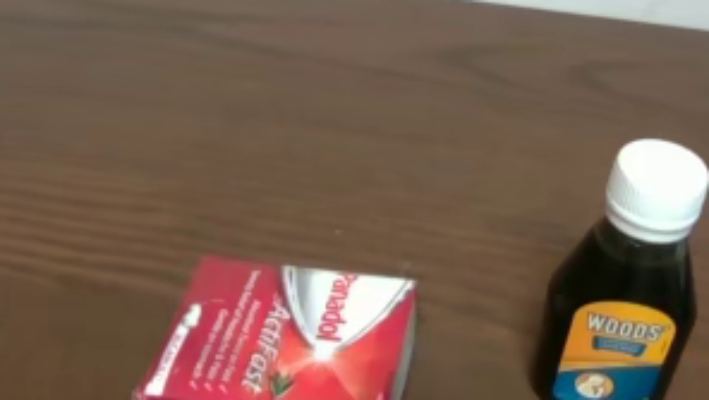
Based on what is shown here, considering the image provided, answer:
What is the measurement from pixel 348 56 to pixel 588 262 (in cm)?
30.2

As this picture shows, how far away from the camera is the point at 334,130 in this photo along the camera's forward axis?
453 millimetres

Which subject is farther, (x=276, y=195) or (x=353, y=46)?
(x=353, y=46)

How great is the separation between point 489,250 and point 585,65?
21.2 cm

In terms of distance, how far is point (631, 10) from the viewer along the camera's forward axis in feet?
1.886

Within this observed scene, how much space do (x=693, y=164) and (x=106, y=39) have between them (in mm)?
413

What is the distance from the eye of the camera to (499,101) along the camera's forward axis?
481mm

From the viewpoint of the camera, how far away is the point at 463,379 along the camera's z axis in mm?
309

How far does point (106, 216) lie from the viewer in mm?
390

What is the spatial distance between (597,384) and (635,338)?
28 millimetres

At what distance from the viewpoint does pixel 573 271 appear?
26.3 centimetres

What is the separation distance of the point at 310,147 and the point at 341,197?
50 millimetres

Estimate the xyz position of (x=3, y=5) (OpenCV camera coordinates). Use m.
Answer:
(-0.236, -0.133, 0.570)

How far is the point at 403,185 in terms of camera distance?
41.2 cm

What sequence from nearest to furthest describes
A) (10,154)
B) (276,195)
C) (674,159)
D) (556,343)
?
(674,159) → (556,343) → (276,195) → (10,154)

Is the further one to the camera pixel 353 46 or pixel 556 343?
pixel 353 46

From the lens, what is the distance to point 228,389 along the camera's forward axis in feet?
0.877

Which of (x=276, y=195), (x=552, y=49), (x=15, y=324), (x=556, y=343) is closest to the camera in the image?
(x=556, y=343)

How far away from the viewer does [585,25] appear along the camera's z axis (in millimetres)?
570

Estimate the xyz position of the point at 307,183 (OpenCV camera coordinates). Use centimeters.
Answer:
(-2.2, -0.9, 41.3)

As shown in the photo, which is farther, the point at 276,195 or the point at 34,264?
the point at 276,195

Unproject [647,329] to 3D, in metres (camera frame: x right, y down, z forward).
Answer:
(0.100, 0.044, 0.255)

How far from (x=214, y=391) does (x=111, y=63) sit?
0.992 ft
